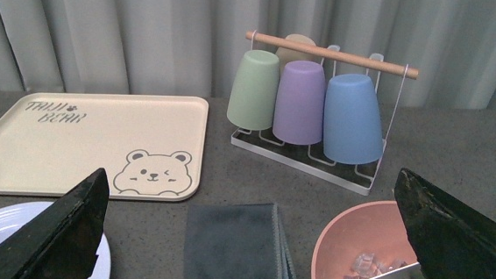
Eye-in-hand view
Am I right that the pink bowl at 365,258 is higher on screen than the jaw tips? No.
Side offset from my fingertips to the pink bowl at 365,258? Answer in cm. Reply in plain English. Lining my fingers up with the pink bowl at 365,258 takes a sideways move of 15.1 cm right.
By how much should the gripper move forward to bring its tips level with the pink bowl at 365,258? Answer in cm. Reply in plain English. The forward offset of the pink bowl at 365,258 from the gripper's fingertips along the approach axis is 16.0 cm.
